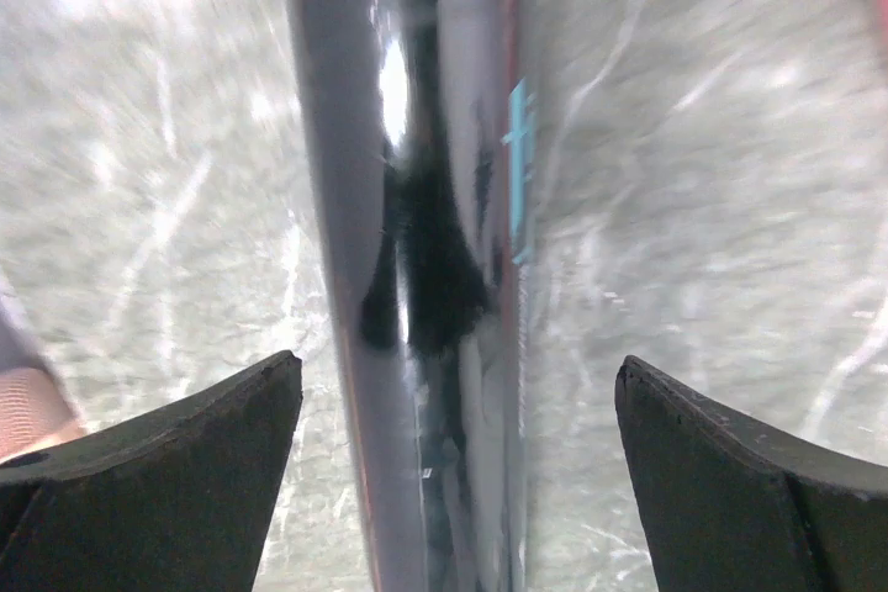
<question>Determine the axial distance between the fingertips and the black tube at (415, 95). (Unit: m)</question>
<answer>0.030 m</answer>
